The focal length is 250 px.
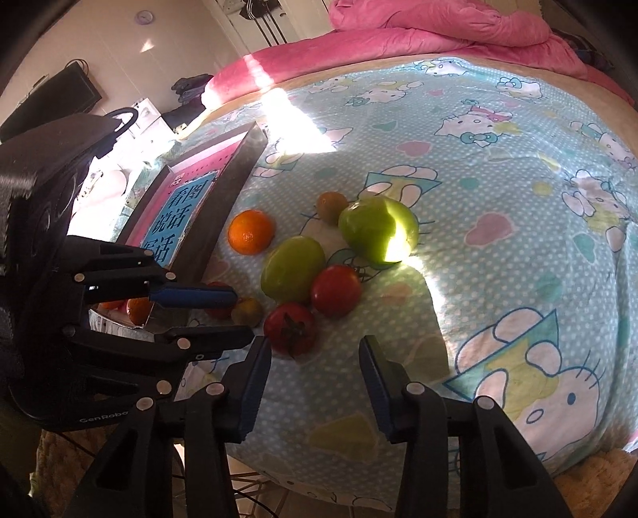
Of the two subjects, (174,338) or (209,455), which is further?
(174,338)

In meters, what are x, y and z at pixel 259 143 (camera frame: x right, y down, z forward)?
(-0.078, -0.187, 0.294)

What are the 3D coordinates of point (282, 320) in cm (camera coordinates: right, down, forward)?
(-1.8, 2.2, 13.0)

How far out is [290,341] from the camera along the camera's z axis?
0.418 feet

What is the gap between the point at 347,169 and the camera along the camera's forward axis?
21.5cm

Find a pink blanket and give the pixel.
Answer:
[438,24]

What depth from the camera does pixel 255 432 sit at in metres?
0.128

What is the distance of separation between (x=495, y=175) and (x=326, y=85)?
0.417 m

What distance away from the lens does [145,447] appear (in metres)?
0.043

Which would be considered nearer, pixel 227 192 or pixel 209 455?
pixel 209 455

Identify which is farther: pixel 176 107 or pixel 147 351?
pixel 176 107

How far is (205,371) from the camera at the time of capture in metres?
0.160

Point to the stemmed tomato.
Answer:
[288,328]

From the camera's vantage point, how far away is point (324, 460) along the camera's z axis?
106 millimetres

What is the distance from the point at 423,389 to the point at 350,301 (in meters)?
0.072

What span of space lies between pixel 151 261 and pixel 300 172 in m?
0.169

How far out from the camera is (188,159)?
1.180 ft

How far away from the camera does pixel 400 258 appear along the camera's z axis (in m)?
0.144

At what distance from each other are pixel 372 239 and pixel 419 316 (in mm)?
52
